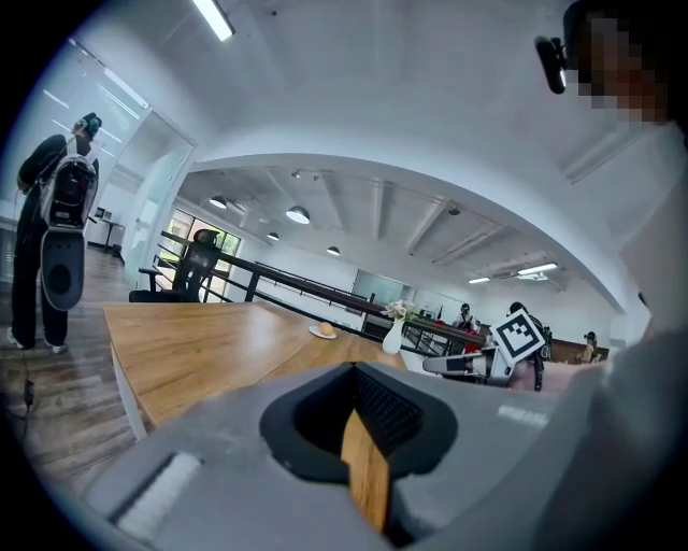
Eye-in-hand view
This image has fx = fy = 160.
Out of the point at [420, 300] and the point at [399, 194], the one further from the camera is the point at [420, 300].
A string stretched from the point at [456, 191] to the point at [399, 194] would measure nine feet.
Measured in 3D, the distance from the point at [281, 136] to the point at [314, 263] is eighteen feet.
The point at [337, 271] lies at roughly twenty-two feet from the camera.
